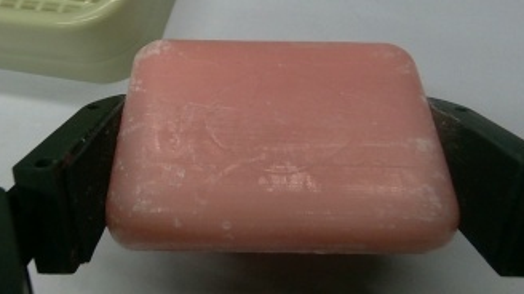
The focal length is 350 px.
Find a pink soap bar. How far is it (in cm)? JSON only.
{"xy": [278, 152], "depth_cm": 7.3}
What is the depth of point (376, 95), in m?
0.080
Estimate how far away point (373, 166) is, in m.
0.071
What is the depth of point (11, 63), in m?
0.141
